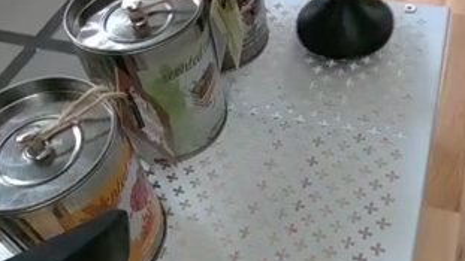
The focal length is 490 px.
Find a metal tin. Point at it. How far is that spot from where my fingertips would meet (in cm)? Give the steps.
Where the fingertips would meet: at (310, 245), depth ≈ 11.0 cm
Metal tin: at (30, 194), depth ≈ 19.6 cm
Ahead = object depth - fingertip depth = 19.6 - 11.0 = 8.6 cm
Right of the fingertips ≈ -10.5 cm
Down from the fingertips ≈ -0.5 cm
Distance = sqrt(ahead^2 + right^2 + down^2) = sqrt(8.6^2 + (-10.5)^2 + (-0.5)^2) = 13.6 cm
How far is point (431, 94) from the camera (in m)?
0.321
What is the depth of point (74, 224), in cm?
20.5
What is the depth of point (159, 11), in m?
0.254
